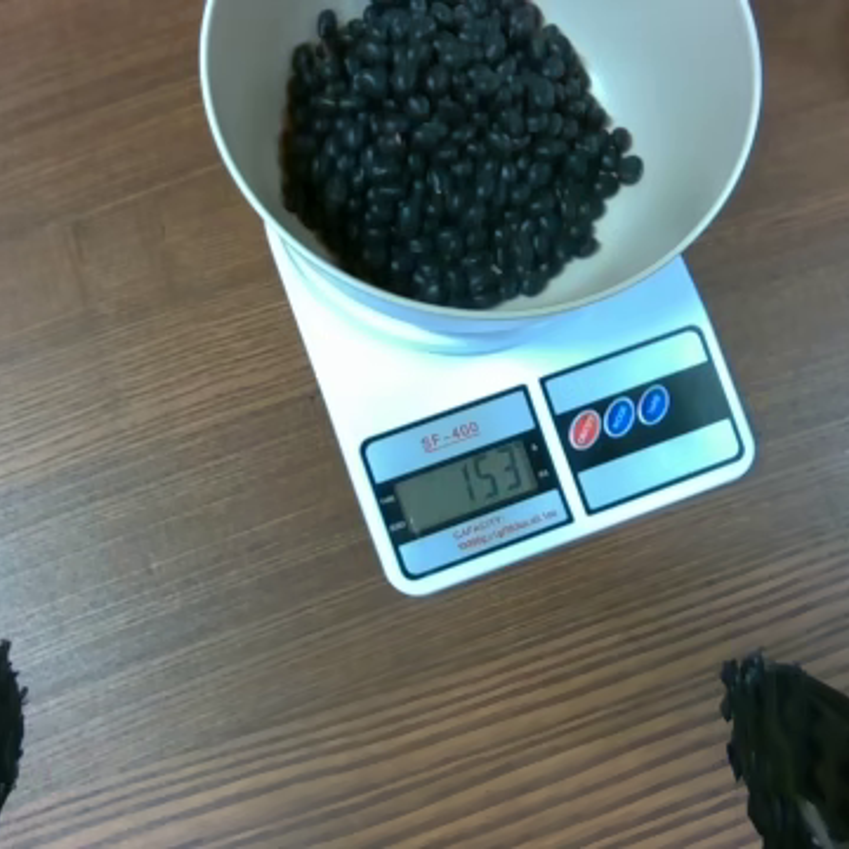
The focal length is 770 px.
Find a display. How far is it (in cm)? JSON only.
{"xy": [442, 496], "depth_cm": 28.8}
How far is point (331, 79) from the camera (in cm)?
27.1
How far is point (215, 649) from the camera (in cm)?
29.4
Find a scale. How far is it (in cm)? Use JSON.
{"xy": [529, 435], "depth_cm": 29.1}
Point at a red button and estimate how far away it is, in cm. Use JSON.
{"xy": [588, 423], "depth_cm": 29.3}
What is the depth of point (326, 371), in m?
0.290
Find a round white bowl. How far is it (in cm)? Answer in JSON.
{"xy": [666, 50], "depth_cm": 26.4}
